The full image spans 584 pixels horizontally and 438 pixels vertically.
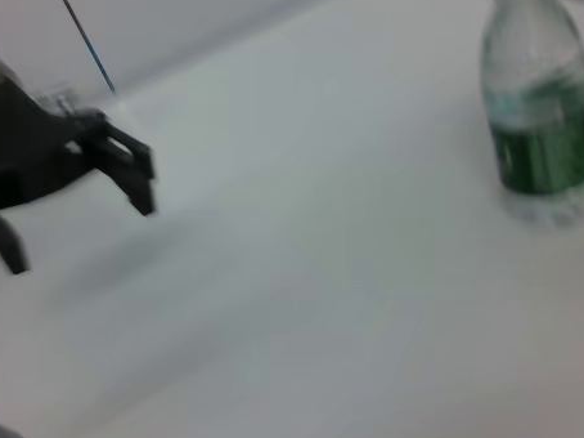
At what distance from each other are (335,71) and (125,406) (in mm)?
416

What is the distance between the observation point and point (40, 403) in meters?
0.533

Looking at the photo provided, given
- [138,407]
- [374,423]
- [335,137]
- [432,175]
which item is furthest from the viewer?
[335,137]

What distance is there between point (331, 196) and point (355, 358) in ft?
0.568

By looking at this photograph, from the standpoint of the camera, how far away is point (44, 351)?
0.575m

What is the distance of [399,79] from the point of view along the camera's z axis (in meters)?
0.729

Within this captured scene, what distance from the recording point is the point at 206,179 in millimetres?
696

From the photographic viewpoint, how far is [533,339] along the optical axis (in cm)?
44.7

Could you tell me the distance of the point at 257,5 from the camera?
883 millimetres

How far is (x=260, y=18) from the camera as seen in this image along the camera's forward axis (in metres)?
0.892

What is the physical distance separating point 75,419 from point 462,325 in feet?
0.835

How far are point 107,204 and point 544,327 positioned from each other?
1.369 ft

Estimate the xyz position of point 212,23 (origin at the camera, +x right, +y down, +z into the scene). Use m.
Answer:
(-0.089, -0.220, 0.872)

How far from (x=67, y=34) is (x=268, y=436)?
535 mm

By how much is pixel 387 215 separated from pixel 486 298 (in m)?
0.116

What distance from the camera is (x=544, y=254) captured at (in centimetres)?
49.6

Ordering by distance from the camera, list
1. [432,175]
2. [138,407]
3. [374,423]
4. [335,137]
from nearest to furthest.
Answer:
1. [374,423]
2. [138,407]
3. [432,175]
4. [335,137]

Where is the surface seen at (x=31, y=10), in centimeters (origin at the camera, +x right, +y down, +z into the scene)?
(-26.6, -21.2, 79.2)

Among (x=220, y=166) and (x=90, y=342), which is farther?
(x=220, y=166)

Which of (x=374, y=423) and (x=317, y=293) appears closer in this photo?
(x=374, y=423)

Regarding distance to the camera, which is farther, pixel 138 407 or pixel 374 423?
pixel 138 407

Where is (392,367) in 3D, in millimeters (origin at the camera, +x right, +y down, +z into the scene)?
(59, 87, 462)

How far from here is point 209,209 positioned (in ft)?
2.152
